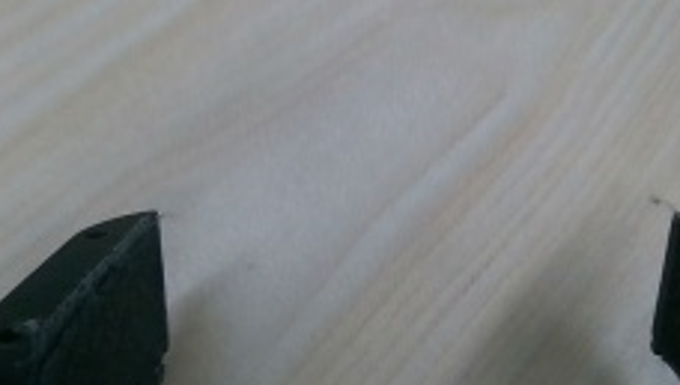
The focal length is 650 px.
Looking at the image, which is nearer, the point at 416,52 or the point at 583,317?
the point at 583,317

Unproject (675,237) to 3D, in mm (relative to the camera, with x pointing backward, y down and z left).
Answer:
(-88, 6, -47)

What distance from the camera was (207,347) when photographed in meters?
0.11

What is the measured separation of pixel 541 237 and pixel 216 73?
0.07 m

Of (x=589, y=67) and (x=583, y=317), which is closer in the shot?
(x=583, y=317)

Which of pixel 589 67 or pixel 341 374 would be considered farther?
pixel 589 67

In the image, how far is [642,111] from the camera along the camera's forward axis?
0.423 ft

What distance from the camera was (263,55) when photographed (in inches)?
5.17

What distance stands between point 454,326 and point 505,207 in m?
0.03

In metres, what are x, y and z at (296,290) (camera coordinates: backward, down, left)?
(-0.112, 0.017, 0.007)

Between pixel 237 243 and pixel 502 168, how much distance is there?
5.1cm

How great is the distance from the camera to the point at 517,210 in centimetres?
11.9

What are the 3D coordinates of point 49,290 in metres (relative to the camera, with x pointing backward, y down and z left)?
(-0.070, 0.011, 0.031)

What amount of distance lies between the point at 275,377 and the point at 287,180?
0.117ft

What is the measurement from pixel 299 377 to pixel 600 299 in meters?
0.05

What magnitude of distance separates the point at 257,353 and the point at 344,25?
69mm

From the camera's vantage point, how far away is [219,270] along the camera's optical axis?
0.11 meters

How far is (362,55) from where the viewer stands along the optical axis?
132 mm

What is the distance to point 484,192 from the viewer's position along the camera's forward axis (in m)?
0.12

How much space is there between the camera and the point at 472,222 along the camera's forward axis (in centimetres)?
11.8

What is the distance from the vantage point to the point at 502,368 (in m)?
0.11
